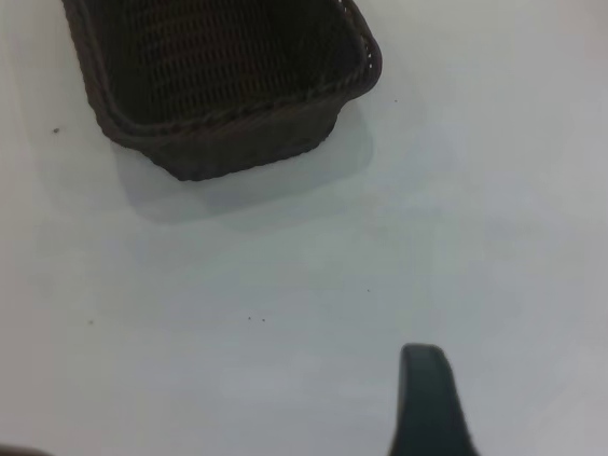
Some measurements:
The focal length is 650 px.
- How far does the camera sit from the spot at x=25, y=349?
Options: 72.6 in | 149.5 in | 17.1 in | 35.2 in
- 17.1 in
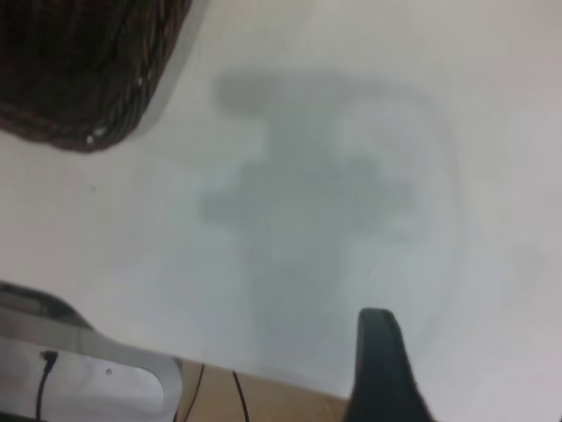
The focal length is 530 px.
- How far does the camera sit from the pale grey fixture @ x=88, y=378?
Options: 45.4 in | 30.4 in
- 30.4 in
